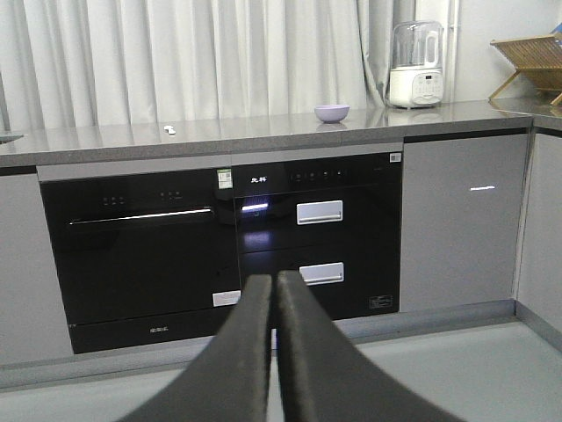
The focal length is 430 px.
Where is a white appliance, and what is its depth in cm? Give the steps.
Location: (416, 72)
Opposite edges: (392, 64), (441, 64)
Size in the image = 441 − 392 = 49 px
Physical size ≈ 22.0 cm
Distance from the camera = focal length × physical size / size in the image = 430 × 22.0 / 49 = 193.1 cm
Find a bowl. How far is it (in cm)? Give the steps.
Location: (330, 113)
Opposite edges: (315, 113), (347, 113)
Size in the image = 347 − 315 = 32 px
Physical size ≈ 11.5 cm
Distance from the camera = focal length × physical size / size in the image = 430 × 11.5 / 32 = 154.5 cm
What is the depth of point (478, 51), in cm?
207.4
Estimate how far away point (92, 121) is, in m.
1.963
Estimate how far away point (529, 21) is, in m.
2.071
